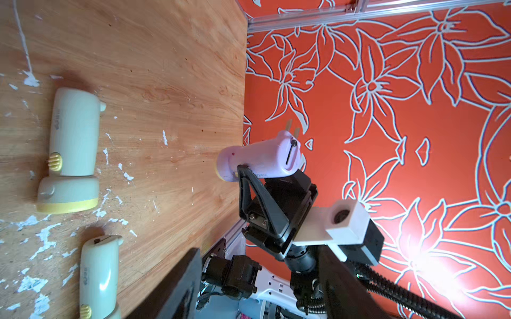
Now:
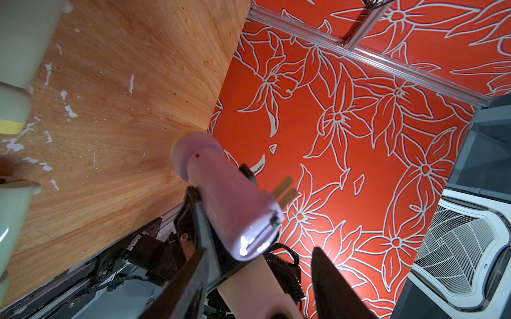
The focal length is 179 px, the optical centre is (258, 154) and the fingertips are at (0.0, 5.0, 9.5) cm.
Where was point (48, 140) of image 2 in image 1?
[120, 202]
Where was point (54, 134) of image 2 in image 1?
[122, 197]
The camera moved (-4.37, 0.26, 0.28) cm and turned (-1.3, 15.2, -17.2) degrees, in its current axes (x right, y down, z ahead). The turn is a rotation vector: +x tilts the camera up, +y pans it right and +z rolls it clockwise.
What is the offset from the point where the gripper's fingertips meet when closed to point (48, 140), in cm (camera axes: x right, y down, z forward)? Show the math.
Same point in image 1: (120, 202)
Lens distortion: small
Corrected for the turn = (120, 202) rotated by (1.3, -15.2, 17.2) degrees = (12, 147)
Disparity in x = 12 - 48 = -36 px
Pixels from centre = 12 - 258 = -246 px
Depth = (focal length * move right - pixels from centre * move ahead) / disparity = (179 * (-4.37) - (-246) * 0.28) / (-36) = (-782.23 - (-68.88)) / (-36) = -713.35 / (-36) = 19.8 cm
Right of the camera: about -23.3 cm
Down from the camera: about -1.4 cm
From the fingertips = (right, down, depth) - fingertips = (-23.3, -1.4, 19.8) - (0.0, 5.0, 9.5) = (-23.3, -6.4, 10.3) cm
Between the fingers? no
